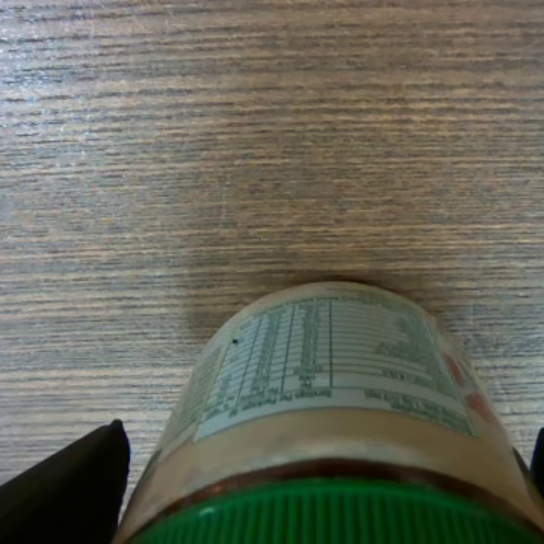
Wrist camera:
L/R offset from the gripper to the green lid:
3 mm to the left.
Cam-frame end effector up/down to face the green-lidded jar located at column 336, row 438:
Up.
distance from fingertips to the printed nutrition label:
25 mm.
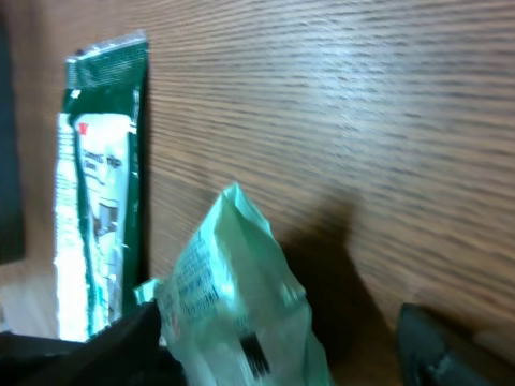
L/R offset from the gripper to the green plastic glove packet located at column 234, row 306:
12 mm to the left.
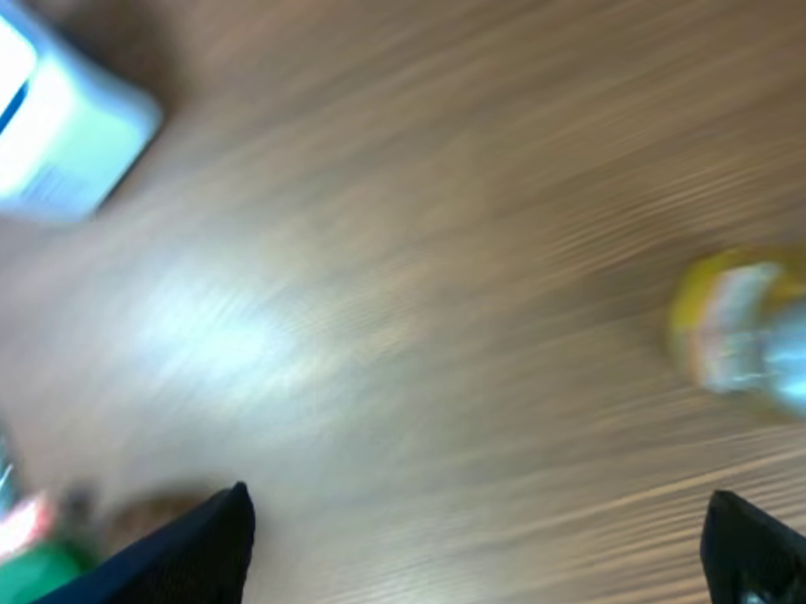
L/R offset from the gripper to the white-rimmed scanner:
244 mm to the left.
